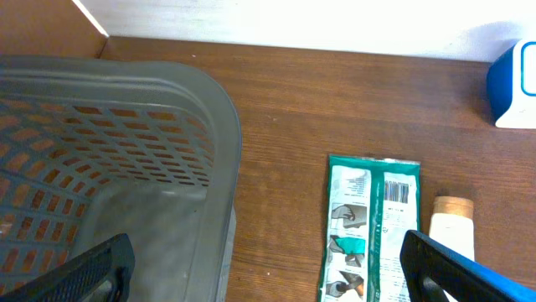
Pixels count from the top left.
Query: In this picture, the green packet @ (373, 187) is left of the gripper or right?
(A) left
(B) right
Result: (B)
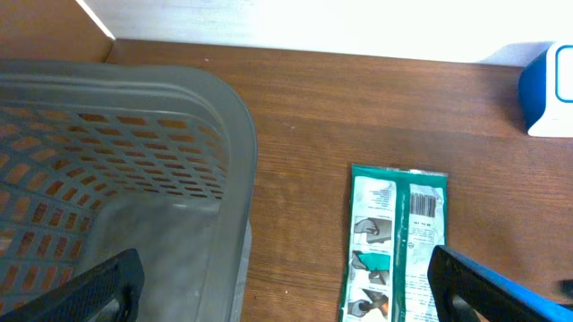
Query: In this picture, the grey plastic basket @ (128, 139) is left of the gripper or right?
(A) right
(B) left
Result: (B)
